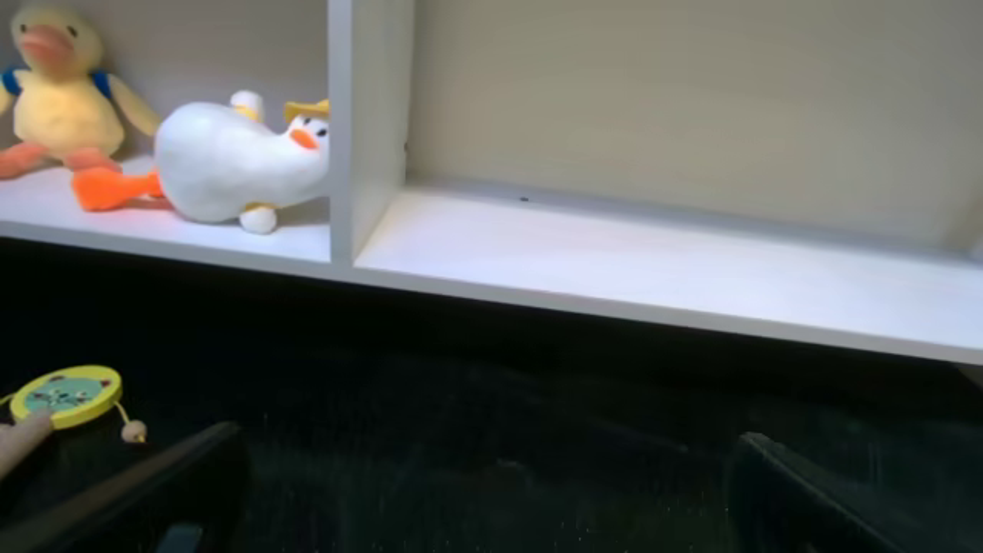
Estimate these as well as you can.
Q: Which appears later when sweeping across the photo from left to right, the yellow duck at [63, 94] or the white plush duck at [240, 171]?
A: the white plush duck
Q: To make space for a caption beside the yellow duck at [63, 94], away from the white plush duck at [240, 171], should the image be padded on the left or right edge?
A: left
